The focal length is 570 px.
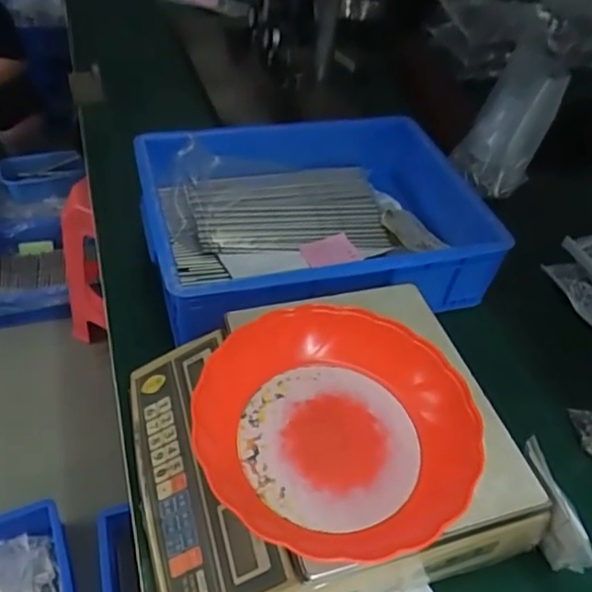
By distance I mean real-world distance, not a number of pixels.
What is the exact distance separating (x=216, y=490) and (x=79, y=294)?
1.09m

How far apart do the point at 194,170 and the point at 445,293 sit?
1.158 ft

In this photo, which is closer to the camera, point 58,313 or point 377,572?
point 377,572

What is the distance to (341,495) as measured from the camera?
1.396ft

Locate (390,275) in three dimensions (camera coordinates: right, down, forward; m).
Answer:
(0.102, -0.022, 0.618)

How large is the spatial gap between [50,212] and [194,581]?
1289mm

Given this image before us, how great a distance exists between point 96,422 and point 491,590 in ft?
3.86

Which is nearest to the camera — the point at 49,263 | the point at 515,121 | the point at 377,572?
the point at 377,572

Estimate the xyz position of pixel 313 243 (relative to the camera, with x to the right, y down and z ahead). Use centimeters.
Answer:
(2.2, -6.7, 72.4)

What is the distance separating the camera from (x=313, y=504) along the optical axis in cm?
42.0

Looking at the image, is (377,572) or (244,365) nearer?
(377,572)

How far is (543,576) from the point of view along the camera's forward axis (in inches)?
20.83

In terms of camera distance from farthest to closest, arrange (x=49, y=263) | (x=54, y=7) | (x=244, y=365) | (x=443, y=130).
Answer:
1. (x=49, y=263)
2. (x=54, y=7)
3. (x=443, y=130)
4. (x=244, y=365)

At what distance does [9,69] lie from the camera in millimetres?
1326

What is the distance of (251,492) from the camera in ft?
1.37

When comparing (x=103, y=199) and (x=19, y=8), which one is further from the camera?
(x=19, y=8)

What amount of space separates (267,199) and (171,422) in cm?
34.3

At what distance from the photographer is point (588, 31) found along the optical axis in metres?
1.11

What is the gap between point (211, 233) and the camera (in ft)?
2.32

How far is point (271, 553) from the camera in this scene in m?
0.42

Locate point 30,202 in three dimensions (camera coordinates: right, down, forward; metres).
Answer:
(-0.699, -0.246, 1.500)

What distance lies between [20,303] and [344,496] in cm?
118.2

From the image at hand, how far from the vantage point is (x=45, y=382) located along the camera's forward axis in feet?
4.80
